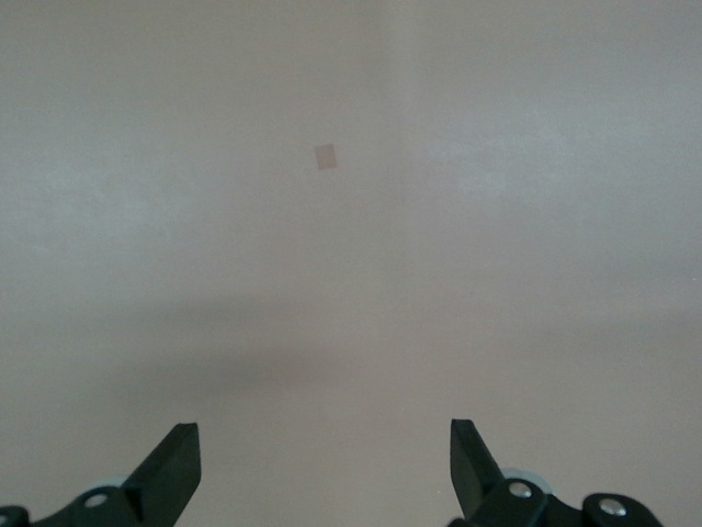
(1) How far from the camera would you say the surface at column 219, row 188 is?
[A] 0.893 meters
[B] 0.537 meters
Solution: [B] 0.537 meters
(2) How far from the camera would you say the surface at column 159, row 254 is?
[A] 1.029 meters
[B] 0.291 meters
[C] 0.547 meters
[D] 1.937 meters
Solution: [C] 0.547 meters
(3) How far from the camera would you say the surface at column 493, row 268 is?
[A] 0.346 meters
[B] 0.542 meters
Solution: [B] 0.542 meters
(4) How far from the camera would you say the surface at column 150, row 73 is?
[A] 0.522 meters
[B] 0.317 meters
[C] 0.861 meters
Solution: [A] 0.522 meters
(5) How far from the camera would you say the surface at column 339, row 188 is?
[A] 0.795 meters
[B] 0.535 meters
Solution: [B] 0.535 meters
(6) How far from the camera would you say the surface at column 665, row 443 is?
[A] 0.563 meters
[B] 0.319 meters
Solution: [A] 0.563 meters
